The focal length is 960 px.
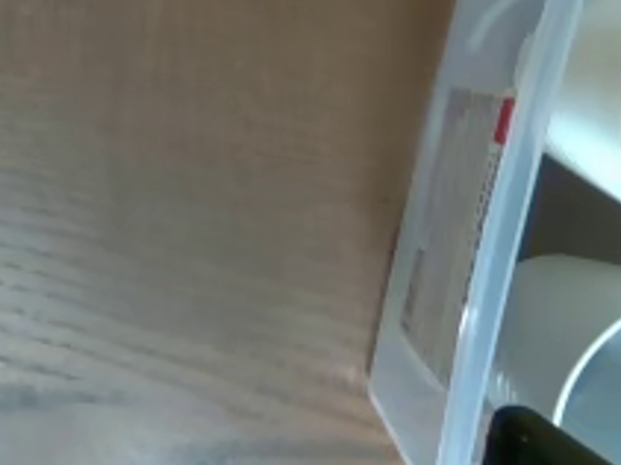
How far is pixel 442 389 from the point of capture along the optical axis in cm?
25.5

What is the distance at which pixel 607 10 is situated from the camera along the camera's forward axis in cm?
27.0

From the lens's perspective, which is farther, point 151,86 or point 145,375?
point 145,375

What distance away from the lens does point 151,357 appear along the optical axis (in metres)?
0.328

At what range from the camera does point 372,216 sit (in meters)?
0.335

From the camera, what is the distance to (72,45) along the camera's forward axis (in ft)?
0.980

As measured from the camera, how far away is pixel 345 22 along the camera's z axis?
31.8 centimetres

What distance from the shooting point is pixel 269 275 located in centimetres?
33.1

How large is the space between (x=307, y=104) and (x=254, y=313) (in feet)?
0.240

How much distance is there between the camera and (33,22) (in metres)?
0.294

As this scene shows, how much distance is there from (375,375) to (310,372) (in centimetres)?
2.2

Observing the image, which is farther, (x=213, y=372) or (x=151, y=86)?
(x=213, y=372)

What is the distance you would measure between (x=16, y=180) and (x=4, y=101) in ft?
0.087

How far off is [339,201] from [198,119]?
0.183 feet

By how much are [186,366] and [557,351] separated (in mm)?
122

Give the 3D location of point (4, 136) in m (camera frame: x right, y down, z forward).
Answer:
(-0.100, -0.031, 0.300)

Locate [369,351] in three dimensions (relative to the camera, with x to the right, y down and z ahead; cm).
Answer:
(1.8, 4.0, 34.6)

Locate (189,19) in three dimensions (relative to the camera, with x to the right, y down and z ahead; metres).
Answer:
(-0.040, -0.069, 0.306)

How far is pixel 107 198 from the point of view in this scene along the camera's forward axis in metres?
0.312

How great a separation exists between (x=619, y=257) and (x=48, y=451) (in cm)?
20.9
